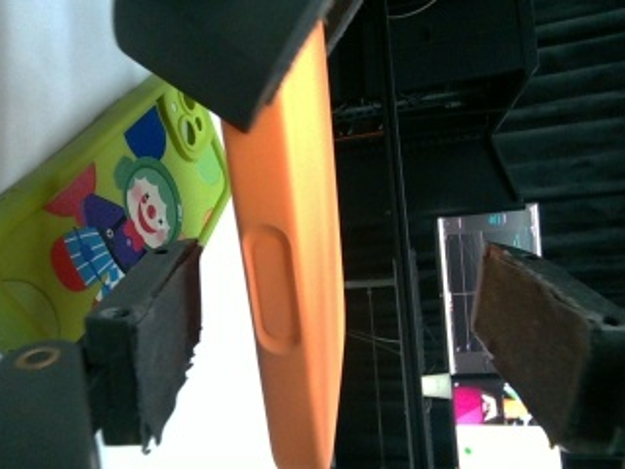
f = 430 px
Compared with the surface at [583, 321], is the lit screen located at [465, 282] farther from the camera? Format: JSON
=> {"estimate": true}
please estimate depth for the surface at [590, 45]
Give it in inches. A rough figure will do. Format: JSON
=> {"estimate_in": 64}
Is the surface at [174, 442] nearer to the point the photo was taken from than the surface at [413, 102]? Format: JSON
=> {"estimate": true}
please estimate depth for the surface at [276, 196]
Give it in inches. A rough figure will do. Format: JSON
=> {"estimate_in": 3}
